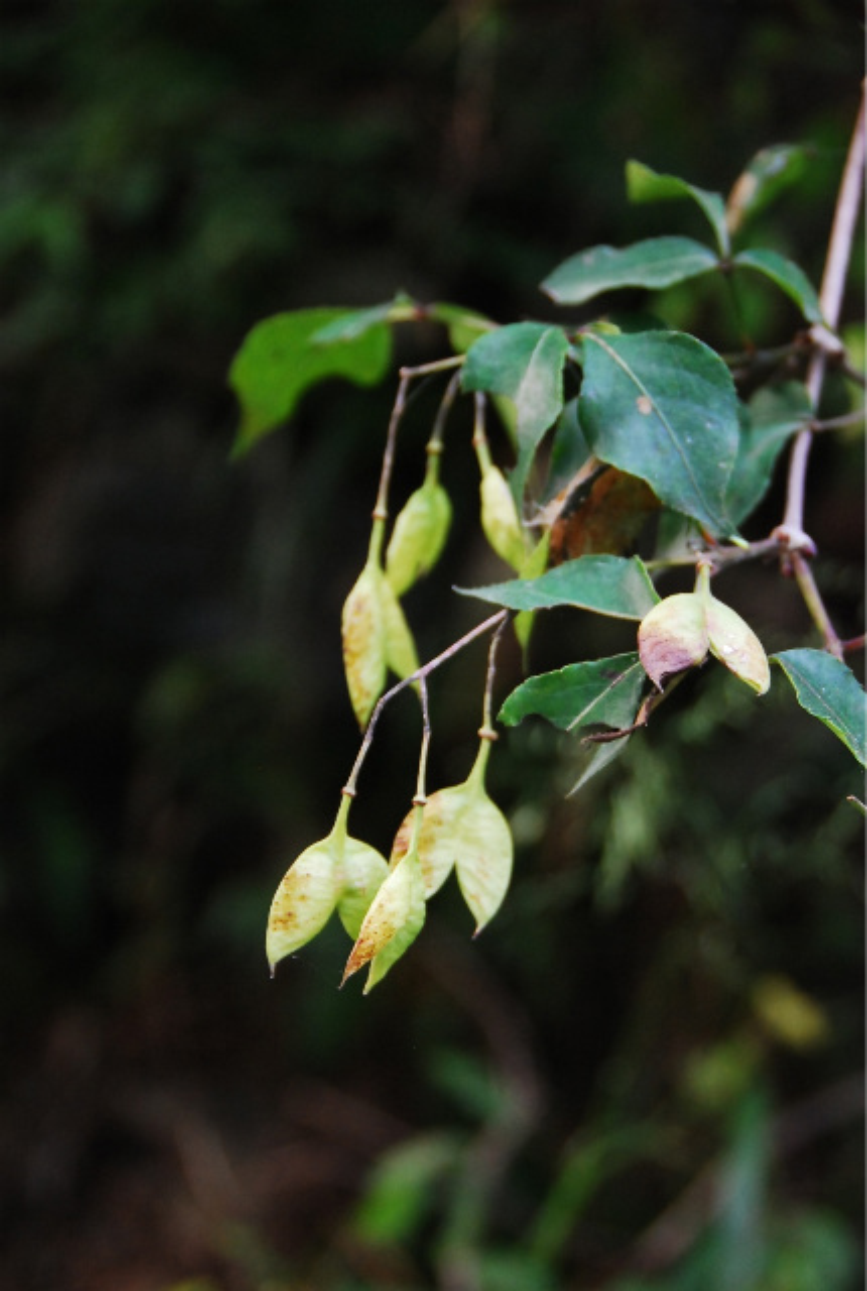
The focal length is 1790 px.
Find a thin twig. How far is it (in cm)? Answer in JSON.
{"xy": [490, 680], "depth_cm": 16.9}
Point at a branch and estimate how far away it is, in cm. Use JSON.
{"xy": [420, 678], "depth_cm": 16.7}
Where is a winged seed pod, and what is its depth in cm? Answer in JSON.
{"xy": [464, 842], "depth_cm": 16.9}
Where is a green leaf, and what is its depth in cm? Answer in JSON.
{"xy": [664, 418], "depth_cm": 17.4}
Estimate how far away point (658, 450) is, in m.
0.173
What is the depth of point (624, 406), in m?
0.174
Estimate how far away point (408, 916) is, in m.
0.160
